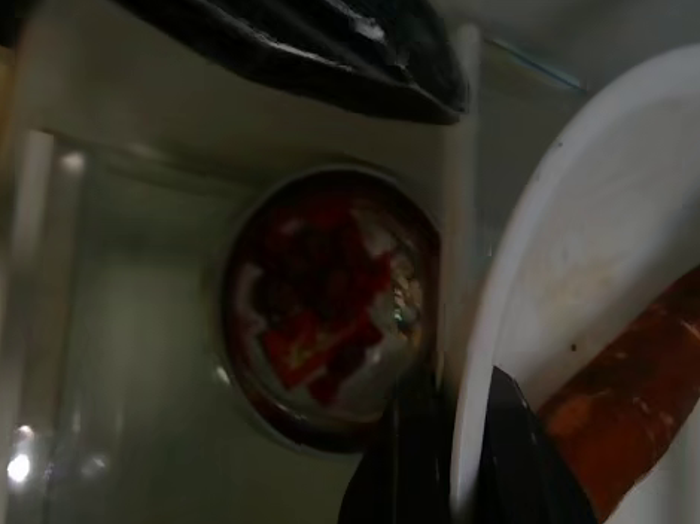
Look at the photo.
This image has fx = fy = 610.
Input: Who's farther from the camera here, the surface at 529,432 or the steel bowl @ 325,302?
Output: The steel bowl @ 325,302.
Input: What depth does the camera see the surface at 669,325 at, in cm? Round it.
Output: 12 centimeters.
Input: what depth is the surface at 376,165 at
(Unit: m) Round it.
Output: 0.39 meters.
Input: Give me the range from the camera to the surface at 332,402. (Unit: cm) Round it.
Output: 40 centimeters.
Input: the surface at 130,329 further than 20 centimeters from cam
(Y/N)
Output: Y.
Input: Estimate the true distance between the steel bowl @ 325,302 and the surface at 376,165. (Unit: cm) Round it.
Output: 10 centimeters.
